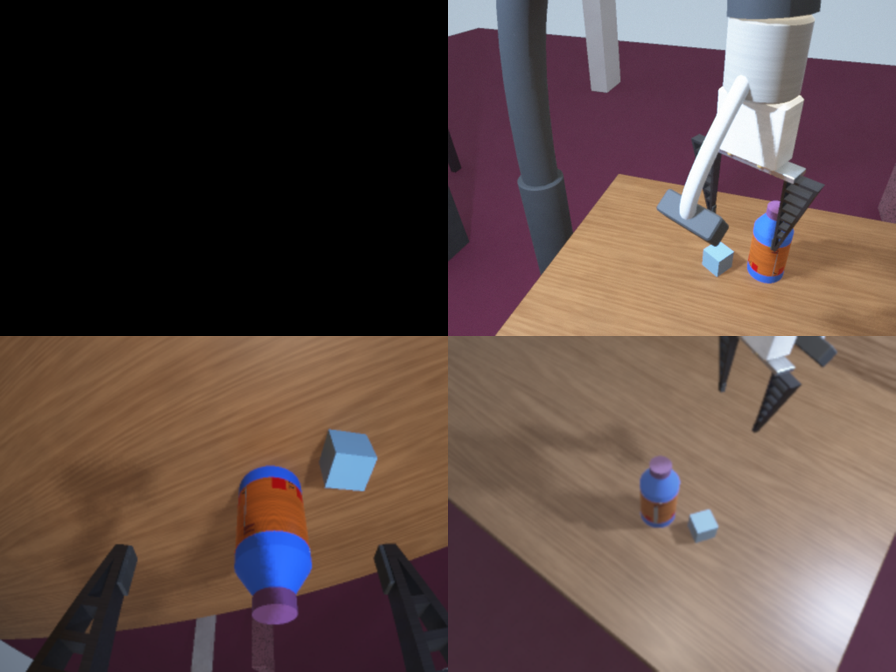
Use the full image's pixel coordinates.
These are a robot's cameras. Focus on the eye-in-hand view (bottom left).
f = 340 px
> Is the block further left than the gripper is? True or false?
False
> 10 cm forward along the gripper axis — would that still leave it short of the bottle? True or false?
False
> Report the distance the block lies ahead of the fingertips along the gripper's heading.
Looks like 13.2 cm.
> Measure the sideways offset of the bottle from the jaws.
For the bottle: 0.9 cm to the right.
